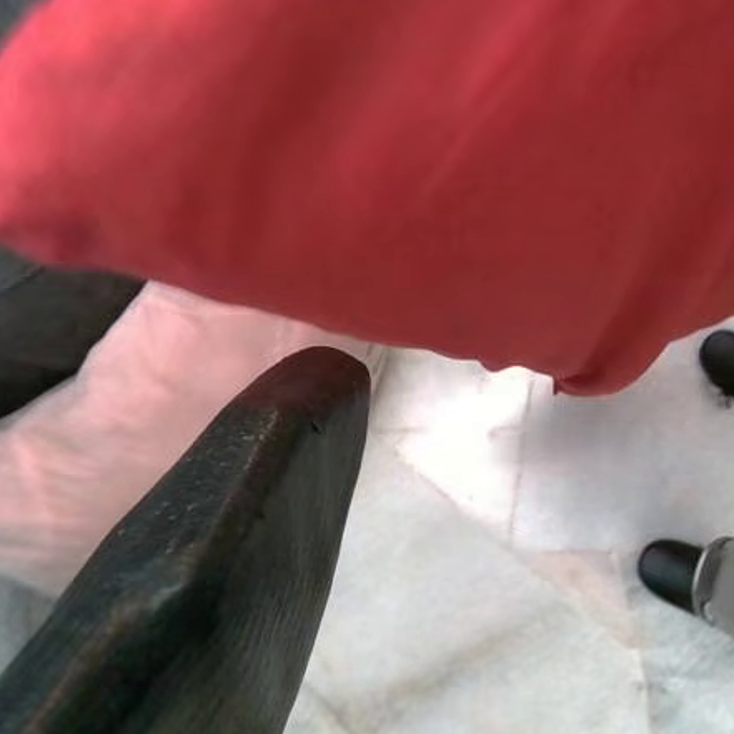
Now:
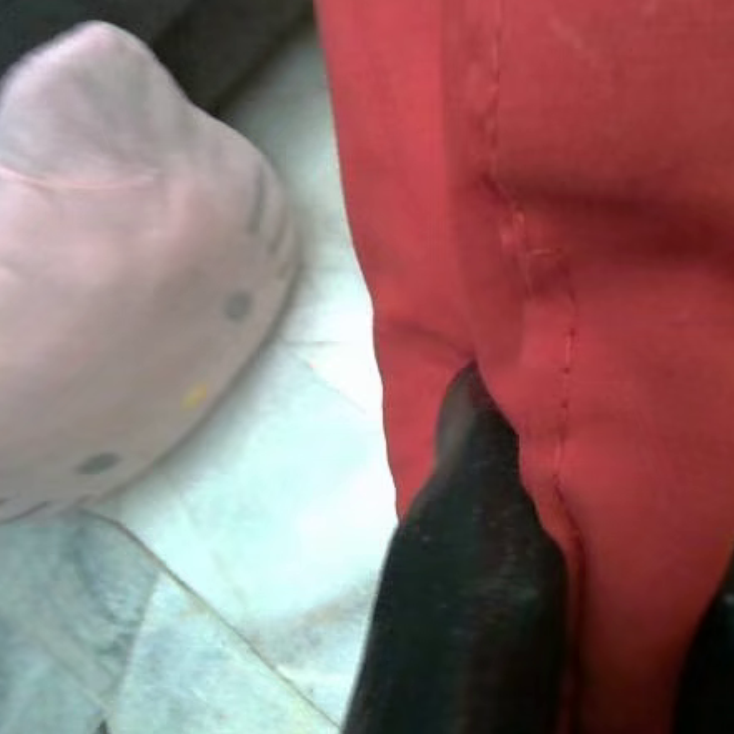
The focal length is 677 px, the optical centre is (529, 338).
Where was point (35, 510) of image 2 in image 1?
hidden
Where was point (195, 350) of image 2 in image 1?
hidden
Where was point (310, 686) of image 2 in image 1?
out of view
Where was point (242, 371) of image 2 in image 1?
hidden
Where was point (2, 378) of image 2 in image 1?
[152, 478]
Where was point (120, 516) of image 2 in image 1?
hidden
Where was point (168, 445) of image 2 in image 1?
hidden
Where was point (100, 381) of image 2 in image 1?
hidden
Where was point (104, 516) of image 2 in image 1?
hidden
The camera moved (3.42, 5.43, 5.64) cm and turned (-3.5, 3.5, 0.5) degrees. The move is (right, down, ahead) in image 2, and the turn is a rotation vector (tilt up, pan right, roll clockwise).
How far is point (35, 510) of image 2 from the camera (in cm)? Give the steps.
Match in image 1: hidden, so can't triangulate
Depth: about 59.4 cm
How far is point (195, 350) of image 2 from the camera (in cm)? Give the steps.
Match in image 1: hidden, so can't triangulate
Depth: about 61.2 cm
